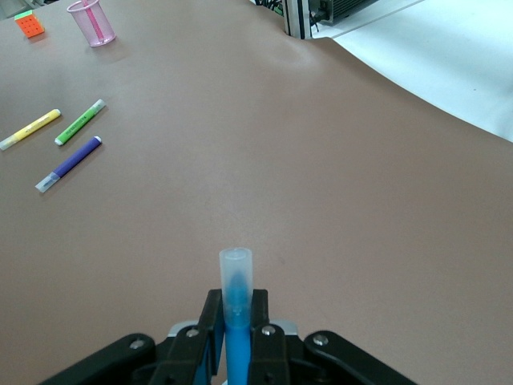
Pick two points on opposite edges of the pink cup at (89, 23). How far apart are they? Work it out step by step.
Real size ≈ 7.8 cm
Endpoints: (80, 28), (105, 16)
Size in pixels = √((105 − 80)² + (28 − 16)²) = 28 px
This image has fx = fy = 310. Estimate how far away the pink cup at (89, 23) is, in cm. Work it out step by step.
Depth = focal length × real size ÷ size in pixels = 310 × 7.8 ÷ 28 = 86.4 cm
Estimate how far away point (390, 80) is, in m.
0.512
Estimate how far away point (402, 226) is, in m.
0.340
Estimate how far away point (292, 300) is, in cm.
31.2
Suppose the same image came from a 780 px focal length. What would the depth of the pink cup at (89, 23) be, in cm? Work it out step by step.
Depth = focal length × real size ÷ size in pixels = 780 × 7.8 ÷ 28 = 217.3 cm
